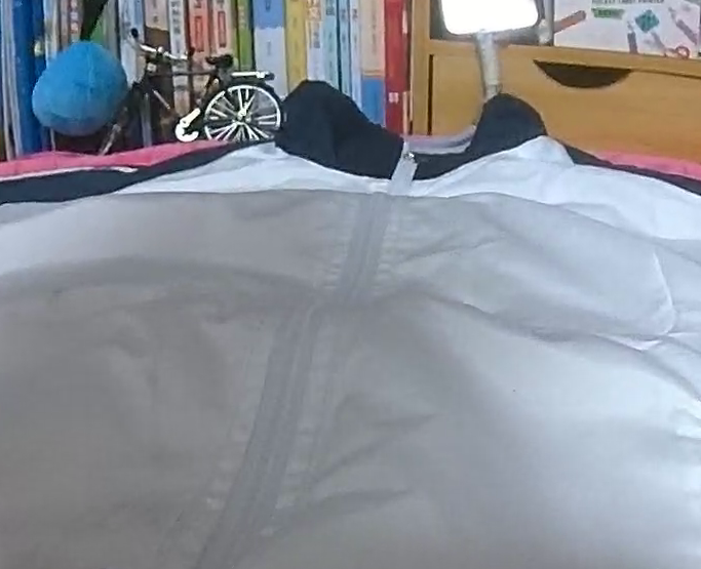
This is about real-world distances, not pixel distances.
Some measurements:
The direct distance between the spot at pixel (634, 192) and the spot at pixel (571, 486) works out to 24.6 cm.
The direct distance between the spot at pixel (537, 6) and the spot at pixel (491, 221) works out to 28.8 cm.
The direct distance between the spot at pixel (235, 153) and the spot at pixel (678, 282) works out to 30.3 cm.
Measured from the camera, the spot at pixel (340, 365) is 22.3 cm away.
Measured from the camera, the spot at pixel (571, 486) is 16.8 cm away.
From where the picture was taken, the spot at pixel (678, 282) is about 27.4 cm away.
